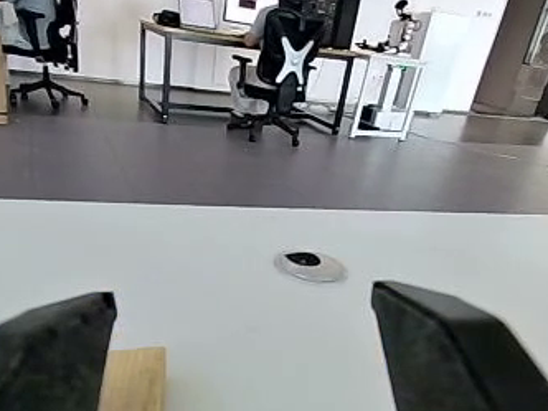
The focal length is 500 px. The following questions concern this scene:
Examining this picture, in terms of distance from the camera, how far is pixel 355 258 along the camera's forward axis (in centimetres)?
47.5

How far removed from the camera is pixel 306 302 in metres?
0.387

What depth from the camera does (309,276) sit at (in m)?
0.427

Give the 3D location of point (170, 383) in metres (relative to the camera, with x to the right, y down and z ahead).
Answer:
(-0.057, 0.100, 0.265)

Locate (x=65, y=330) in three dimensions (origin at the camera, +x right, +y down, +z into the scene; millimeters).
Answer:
(-32, 19, 72)

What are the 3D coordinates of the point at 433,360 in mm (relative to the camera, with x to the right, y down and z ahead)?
(23, 22, 72)

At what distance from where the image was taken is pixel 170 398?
0.253 m

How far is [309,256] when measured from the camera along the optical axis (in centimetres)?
46.1

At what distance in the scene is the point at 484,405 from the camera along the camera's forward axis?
0.197 ft

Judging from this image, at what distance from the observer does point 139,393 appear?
0.239 metres

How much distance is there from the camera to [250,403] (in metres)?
0.263

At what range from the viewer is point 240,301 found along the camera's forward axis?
0.372 meters
